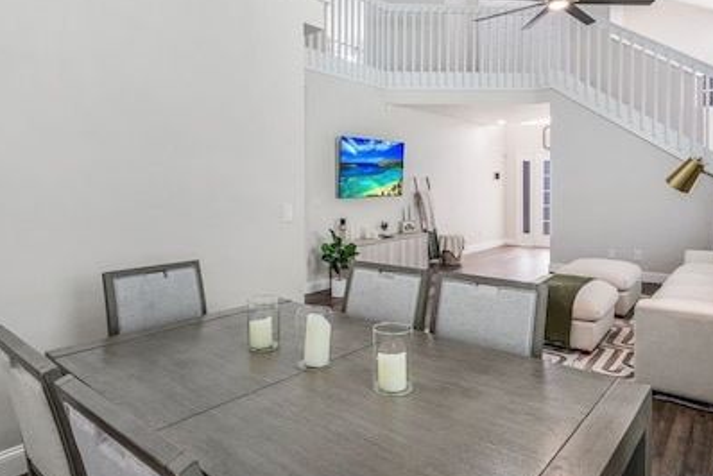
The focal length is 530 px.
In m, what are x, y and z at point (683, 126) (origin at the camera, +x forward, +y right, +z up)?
(6.27, 3.98, 1.38)

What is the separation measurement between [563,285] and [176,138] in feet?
10.0

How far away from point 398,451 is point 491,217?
365 inches

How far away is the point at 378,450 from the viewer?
1275 millimetres

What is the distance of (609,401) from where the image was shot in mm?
1511

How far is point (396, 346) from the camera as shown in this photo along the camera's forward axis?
5.18ft

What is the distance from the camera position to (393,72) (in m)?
7.08

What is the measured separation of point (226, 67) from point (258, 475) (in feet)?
8.81

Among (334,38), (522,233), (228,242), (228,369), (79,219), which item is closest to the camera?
(228,369)

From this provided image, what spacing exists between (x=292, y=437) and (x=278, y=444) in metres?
0.05

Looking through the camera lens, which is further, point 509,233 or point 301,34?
point 509,233

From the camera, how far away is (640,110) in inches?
256

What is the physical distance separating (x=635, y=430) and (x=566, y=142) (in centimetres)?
618

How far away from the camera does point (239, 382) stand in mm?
1699

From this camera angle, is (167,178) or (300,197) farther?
(300,197)

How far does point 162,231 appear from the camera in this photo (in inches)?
118

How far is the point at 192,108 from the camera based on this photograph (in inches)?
122

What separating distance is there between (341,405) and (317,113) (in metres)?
4.92

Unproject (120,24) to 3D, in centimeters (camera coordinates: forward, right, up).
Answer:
(272, -125, 114)

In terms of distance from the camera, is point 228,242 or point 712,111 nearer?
point 228,242

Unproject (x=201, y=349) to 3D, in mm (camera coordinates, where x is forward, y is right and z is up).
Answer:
(2013, -578, -410)

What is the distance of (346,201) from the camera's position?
21.7ft

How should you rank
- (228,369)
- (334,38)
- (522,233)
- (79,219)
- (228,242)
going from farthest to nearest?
1. (522,233)
2. (334,38)
3. (228,242)
4. (79,219)
5. (228,369)
